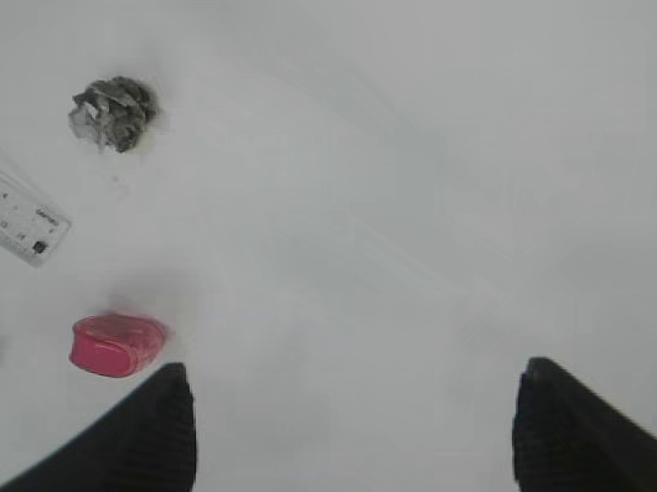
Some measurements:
<question>Would a move to the left bring the gripper in line with the ruler located at x=3, y=211? (yes/no)</question>
<answer>Yes.</answer>
<question>Would moving the gripper 500 mm in its pointing direction leave it still before the ruler located at x=3, y=211? (yes/no)</question>
<answer>No.</answer>
